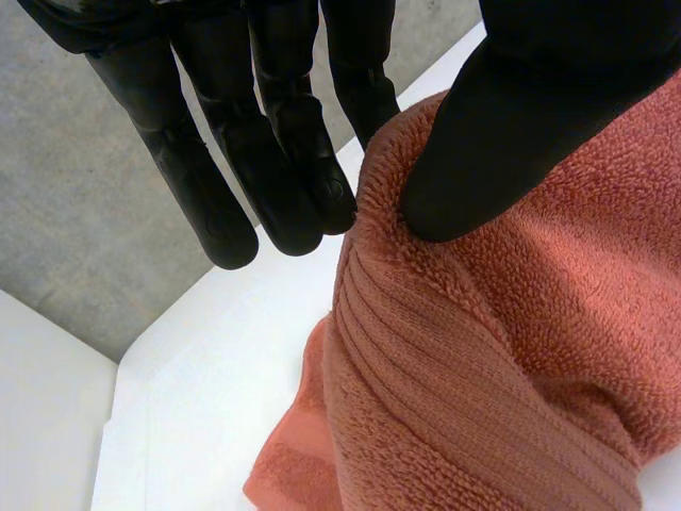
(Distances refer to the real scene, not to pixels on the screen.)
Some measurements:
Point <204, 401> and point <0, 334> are 12 in apart.
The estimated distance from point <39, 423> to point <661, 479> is 21 in.
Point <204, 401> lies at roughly 16 in from the camera.
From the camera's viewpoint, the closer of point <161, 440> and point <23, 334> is point <161, 440>.
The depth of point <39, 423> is 17 in.
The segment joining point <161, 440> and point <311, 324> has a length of 7 in.
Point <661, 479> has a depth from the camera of 6 in.
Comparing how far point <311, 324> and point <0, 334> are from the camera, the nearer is point <311, 324>.
